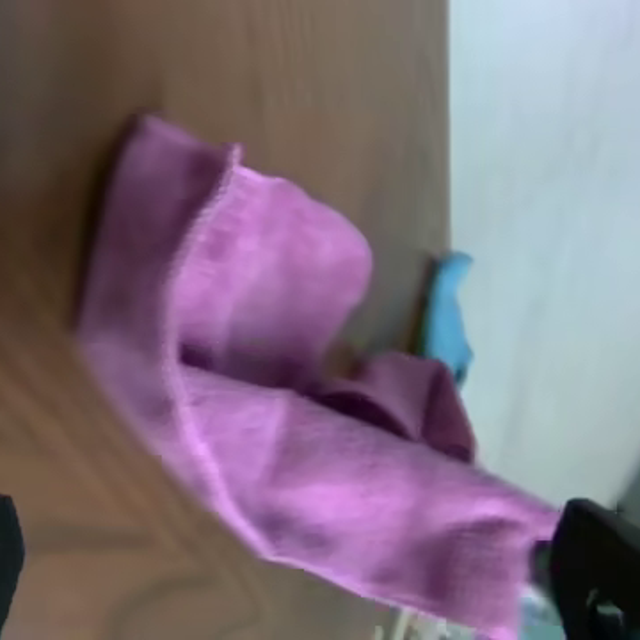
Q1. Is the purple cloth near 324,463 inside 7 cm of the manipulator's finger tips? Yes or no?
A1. No

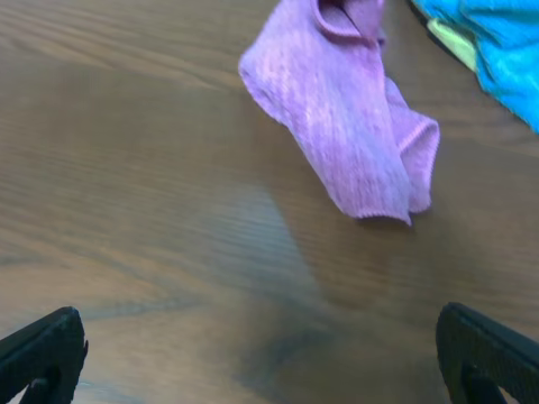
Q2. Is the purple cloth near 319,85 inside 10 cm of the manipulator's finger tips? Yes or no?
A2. No

